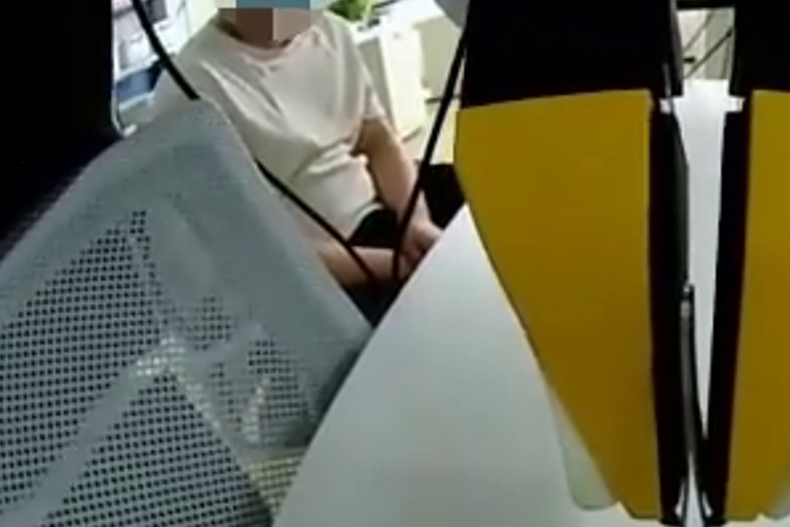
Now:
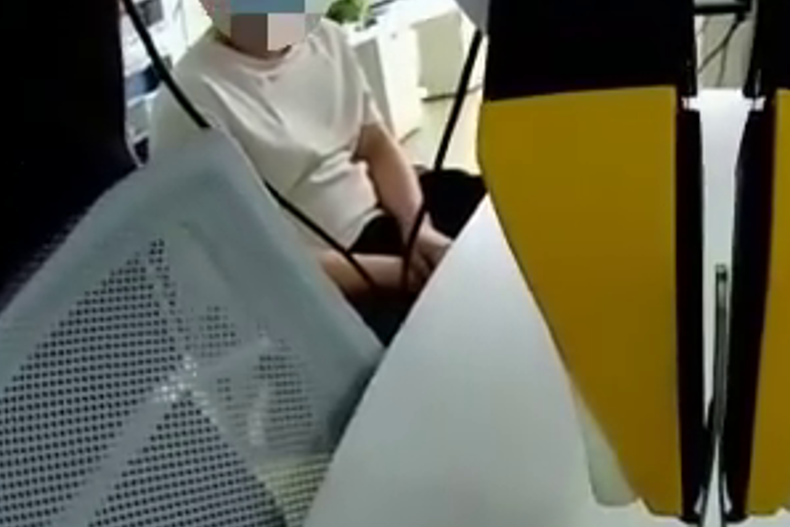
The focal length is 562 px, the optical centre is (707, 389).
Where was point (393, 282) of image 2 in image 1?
[387, 271]
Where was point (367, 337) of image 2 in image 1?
[356, 321]
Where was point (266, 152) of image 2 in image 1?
[264, 140]
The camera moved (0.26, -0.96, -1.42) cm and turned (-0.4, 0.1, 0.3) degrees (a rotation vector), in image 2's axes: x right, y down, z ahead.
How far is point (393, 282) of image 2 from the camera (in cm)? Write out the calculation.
Same point in image 1: (387, 271)
Lens distortion: too large to triangulate
Depth by eye ≈ 70.4 cm
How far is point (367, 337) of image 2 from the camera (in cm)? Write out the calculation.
Same point in image 1: (356, 321)
Lens distortion: too large to triangulate
Depth by eye ≈ 25.8 cm
